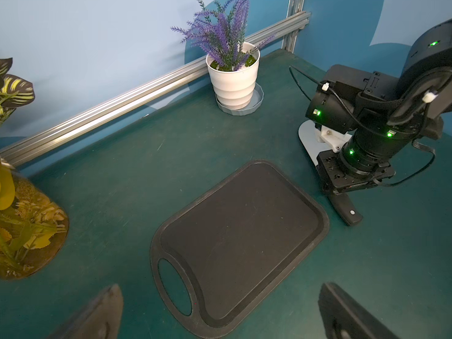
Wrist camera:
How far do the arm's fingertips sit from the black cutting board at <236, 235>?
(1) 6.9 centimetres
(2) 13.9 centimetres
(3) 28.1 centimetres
(3)
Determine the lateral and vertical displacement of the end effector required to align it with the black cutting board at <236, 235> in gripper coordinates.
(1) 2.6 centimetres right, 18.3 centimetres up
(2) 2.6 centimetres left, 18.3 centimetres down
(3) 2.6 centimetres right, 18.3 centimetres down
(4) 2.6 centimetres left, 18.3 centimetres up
(3)
